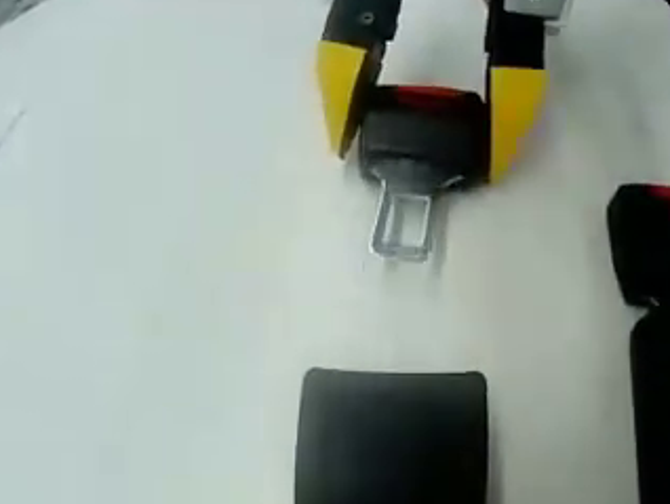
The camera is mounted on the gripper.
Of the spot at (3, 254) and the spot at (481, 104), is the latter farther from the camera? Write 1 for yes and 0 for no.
0
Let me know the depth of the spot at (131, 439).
14.3cm
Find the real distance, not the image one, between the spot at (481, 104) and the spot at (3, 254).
26.6cm
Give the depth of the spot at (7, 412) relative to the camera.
15.6cm
